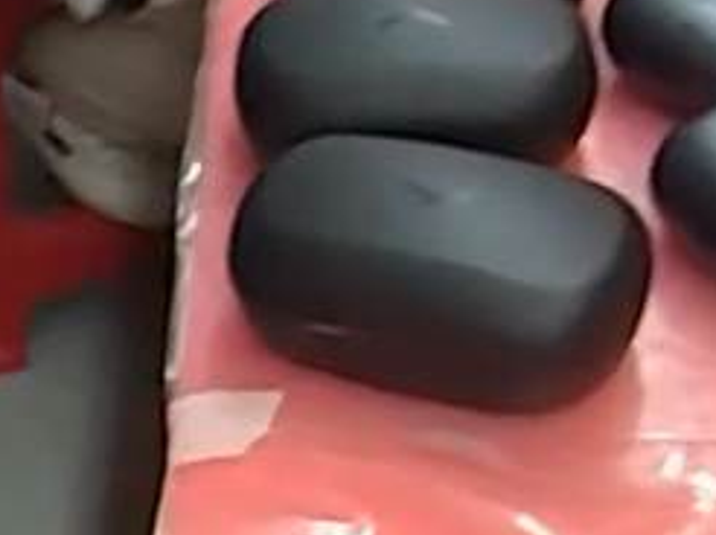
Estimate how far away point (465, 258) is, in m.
0.334
